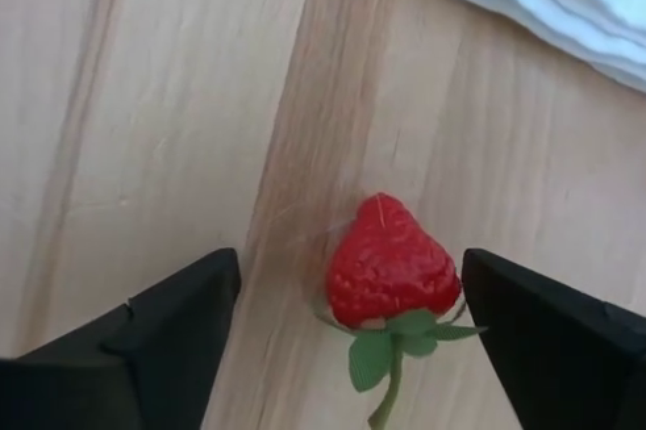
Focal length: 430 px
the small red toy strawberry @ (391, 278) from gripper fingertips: 2.5 centimetres
